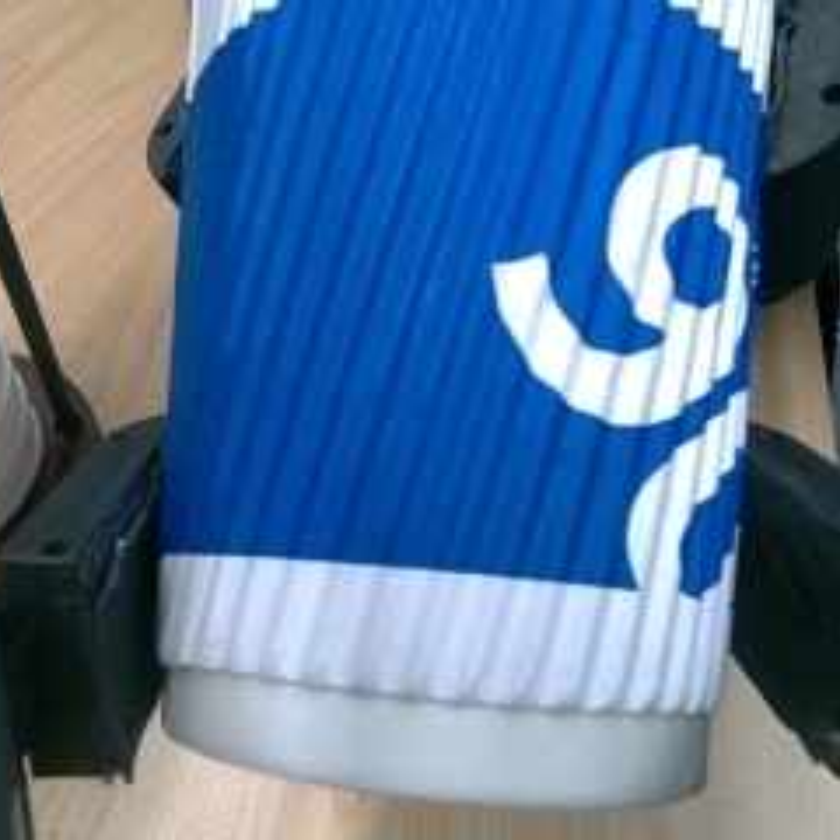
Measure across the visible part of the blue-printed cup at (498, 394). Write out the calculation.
True span ≈ 5.1 cm
Edges: (173, 375), (743, 409)
Apparent span = √((743 − 173)² + (409 − 375)²) = 571 px
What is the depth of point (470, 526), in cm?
6.0
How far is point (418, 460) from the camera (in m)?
0.061
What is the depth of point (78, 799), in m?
0.181
